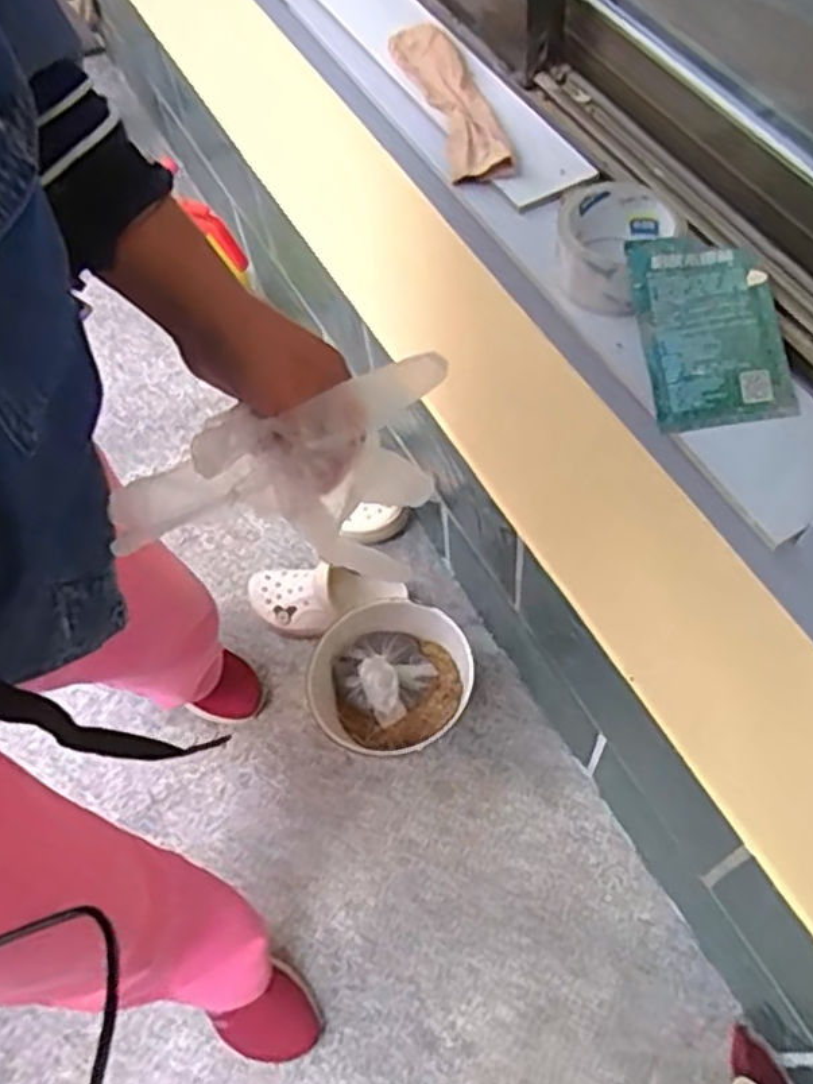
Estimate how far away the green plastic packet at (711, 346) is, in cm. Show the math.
Opposite edges: (690, 237), (729, 425)
Physical size: about 13.1 cm
Size in pixels = sqrt((729 - 690)^2 + (425 - 237)^2) = 192 px
Focal length: about 840 px
Depth = focal length * physical size / size in pixels = 840 * 13.1 / 192 = 57.3 cm
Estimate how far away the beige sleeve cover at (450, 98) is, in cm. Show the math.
Opposite edges: (415, 24), (491, 179)
Physical size: about 14.8 cm
Size in pixels = sqrt((491 - 415)^2 + (179 - 24)^2) = 173 px
Depth = focal length * physical size / size in pixels = 840 * 14.8 / 173 = 71.9 cm
